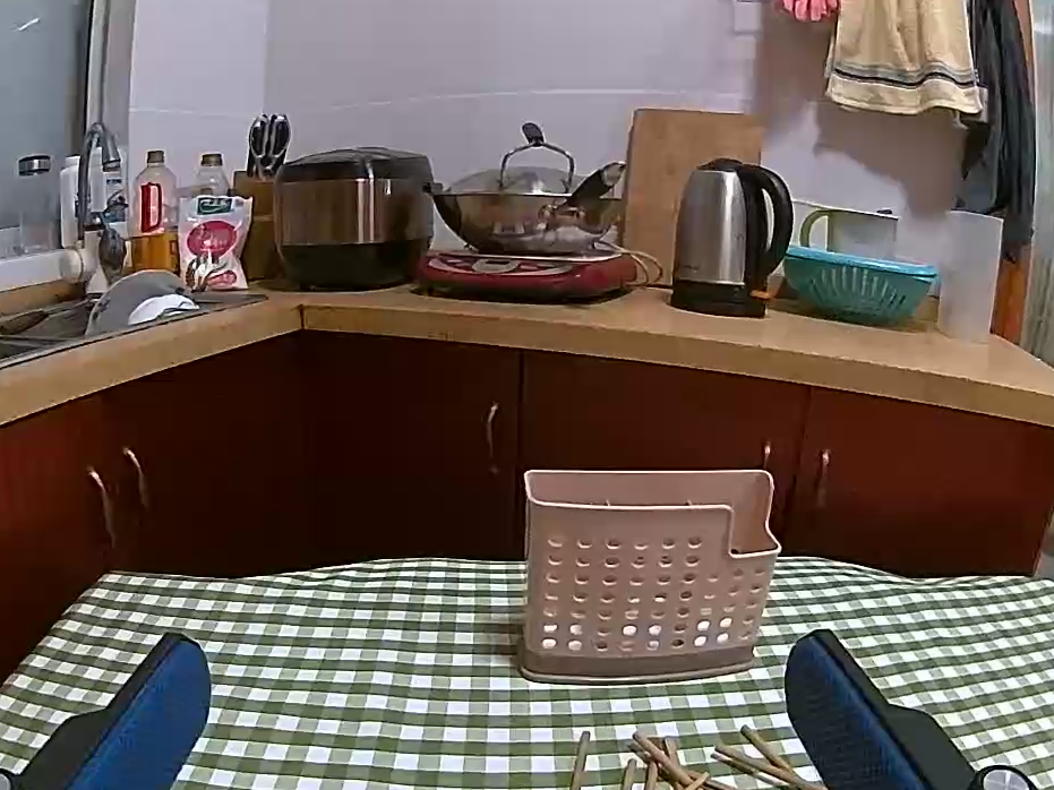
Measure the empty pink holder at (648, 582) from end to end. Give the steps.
Actual size ≈ 15.5 cm
Edge pixels: (648, 471), (648, 679)
Size in pixels = 679 − 471 = 208 px
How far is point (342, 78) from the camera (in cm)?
146.1
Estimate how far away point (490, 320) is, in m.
0.888
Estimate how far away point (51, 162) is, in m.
1.158
